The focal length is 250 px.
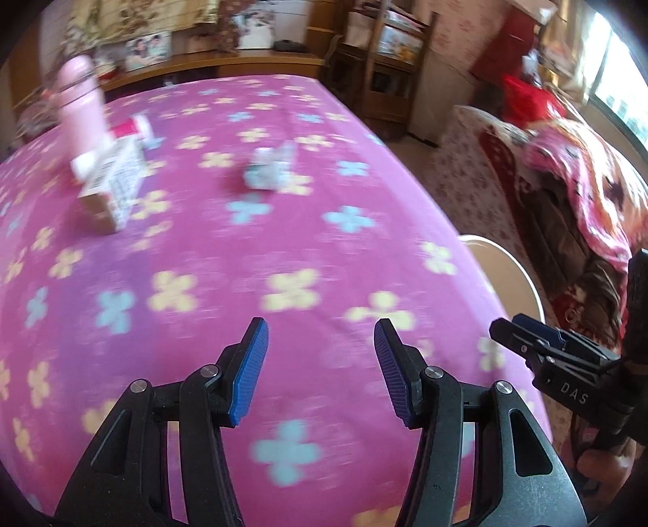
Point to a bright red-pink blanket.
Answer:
(575, 170)

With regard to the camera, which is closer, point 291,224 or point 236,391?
point 236,391

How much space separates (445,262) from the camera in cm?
22.5

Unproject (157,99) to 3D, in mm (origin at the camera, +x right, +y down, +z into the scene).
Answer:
(-344, -348, 355)

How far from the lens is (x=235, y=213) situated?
209 millimetres

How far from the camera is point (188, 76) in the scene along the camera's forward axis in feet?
2.917

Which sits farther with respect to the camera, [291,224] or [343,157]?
[343,157]

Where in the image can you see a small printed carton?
[111, 187]

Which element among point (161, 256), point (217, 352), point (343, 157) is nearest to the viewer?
point (217, 352)

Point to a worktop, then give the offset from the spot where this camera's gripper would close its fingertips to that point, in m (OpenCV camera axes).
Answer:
[332,251], offset (0.010, -0.045, 0.073)

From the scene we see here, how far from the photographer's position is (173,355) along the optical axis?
0.132 m

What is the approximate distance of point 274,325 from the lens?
0.523ft

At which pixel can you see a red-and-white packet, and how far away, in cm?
(136, 128), 20.6 cm

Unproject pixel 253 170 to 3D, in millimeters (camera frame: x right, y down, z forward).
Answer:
(-62, -87, 215)

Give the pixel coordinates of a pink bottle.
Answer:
[79,101]

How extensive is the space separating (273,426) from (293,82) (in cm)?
63.6

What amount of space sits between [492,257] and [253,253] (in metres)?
0.450

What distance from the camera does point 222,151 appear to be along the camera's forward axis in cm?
26.0

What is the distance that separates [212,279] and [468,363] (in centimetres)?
21.1

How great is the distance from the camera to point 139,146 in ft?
0.749

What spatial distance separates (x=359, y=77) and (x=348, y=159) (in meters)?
1.100

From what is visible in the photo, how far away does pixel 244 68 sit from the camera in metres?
0.907
